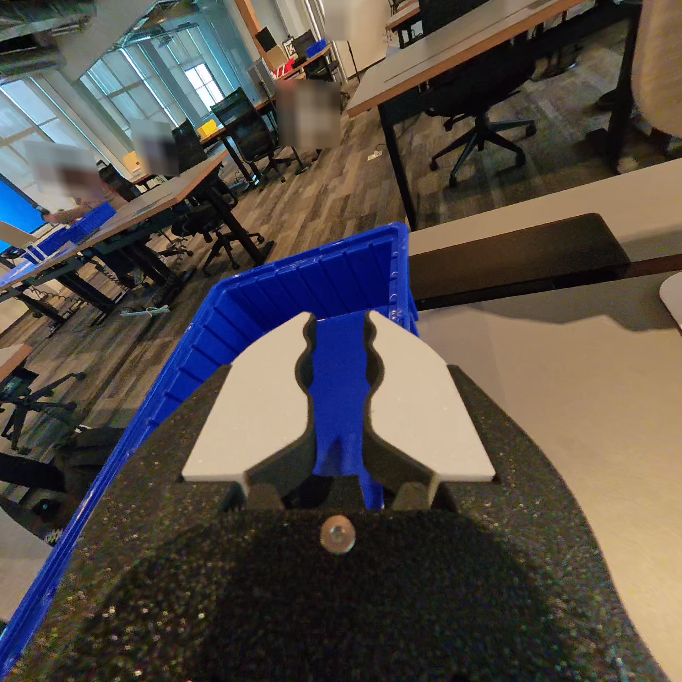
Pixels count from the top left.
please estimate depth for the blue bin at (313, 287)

1.2 feet

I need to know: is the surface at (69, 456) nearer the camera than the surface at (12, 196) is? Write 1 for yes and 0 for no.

1

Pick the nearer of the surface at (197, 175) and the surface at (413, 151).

the surface at (197, 175)

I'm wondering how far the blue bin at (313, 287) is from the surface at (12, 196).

21.6 feet

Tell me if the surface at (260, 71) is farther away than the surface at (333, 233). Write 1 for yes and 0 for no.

1

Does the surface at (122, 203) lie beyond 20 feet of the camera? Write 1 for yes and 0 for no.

0

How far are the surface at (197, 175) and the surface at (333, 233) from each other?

3.2 feet

